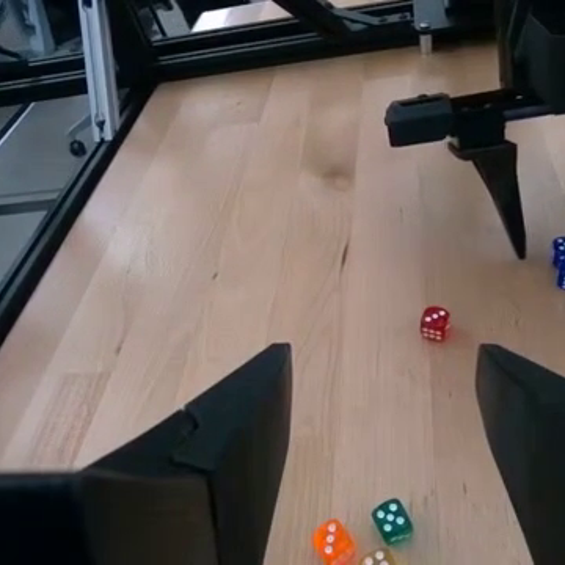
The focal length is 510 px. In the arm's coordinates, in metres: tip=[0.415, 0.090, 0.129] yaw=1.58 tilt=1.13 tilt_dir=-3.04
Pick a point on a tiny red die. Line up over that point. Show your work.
Tiny red die: pixel (435, 324)
Where the gripper would land: (434, 555)
Error right in the picture ~ 0.014 m
Error up in the picture ~ 0.110 m
Picture right, in the arm's axes = (cos(yaw), sin(yaw)) = (cos(1.58), sin(1.58)) = (-0.009, 1.000)
Picture up, in the arm's axes = (-sin(yaw), cos(yaw)) = (-1.000, -0.009)
Move = error right * picture right + error up * picture up = 0.014 * (-0.009, 1.000) + 0.110 * (-1.000, -0.009) = (-0.110, 0.013) m
New position = tip + move = (0.415, 0.090) + (-0.110, 0.013) = (0.305, 0.103) m
Distance to move = sqrt((-0.110)**2 + 0.013**2) = 0.111 m
Lined up to begin with (within 0.02 m)? 0.111 >= 0.02, so no
